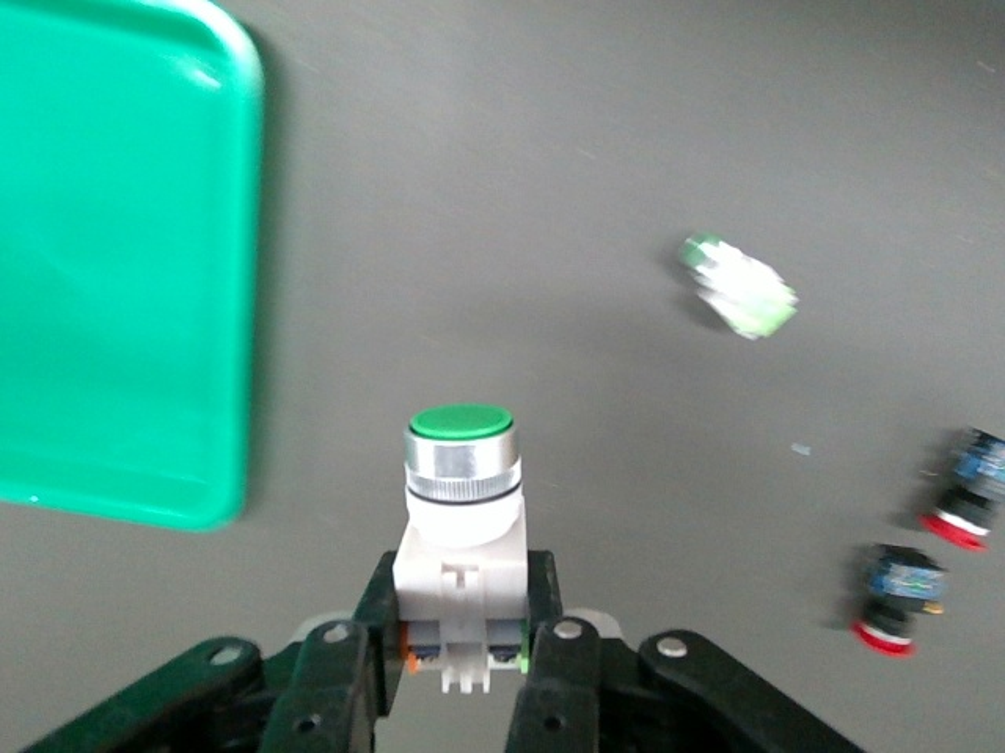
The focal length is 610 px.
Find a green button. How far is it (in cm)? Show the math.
Location: (448, 422)
Edges: (412, 421), (512, 421)
Size in pixels = 512 - 412 = 100 px
Physical size ≈ 2.4 cm
Distance = focal length * physical size / size in pixels = 610 * 2.4 / 100 = 14.6 cm
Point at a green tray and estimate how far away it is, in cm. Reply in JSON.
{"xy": [131, 98], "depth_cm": 35.3}
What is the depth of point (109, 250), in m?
0.384
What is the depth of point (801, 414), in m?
0.415
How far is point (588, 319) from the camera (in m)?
0.395
